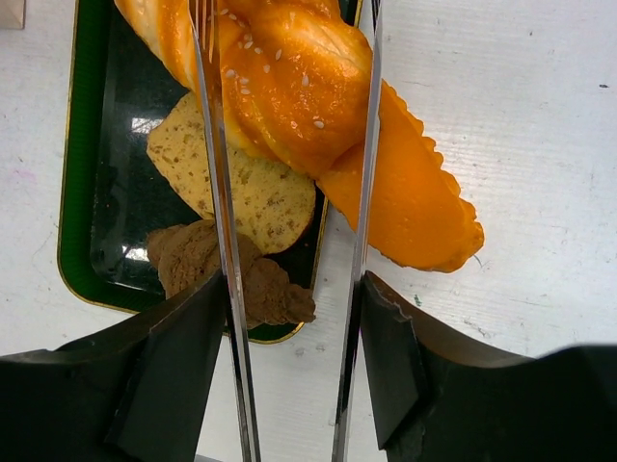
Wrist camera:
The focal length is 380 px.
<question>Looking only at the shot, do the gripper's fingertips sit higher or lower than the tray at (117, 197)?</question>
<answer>lower</answer>
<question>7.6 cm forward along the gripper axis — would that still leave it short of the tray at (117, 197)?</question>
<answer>yes</answer>
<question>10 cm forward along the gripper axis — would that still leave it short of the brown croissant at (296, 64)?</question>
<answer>no</answer>
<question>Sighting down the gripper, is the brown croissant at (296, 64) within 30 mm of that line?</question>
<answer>no</answer>
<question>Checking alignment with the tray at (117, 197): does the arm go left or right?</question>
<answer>left</answer>
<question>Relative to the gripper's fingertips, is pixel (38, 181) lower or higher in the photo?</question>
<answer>higher</answer>
